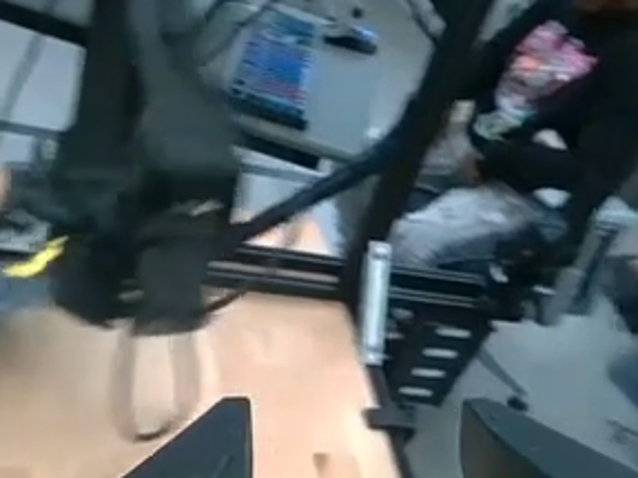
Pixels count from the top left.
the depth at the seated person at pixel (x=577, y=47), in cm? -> 153.9 cm.
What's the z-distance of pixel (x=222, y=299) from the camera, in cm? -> 86.7 cm.
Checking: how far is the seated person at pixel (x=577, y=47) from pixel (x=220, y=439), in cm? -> 160.3 cm.
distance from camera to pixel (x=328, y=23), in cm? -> 157.1 cm.
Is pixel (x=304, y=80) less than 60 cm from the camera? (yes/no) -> No.
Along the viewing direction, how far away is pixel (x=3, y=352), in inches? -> 28.4 in.
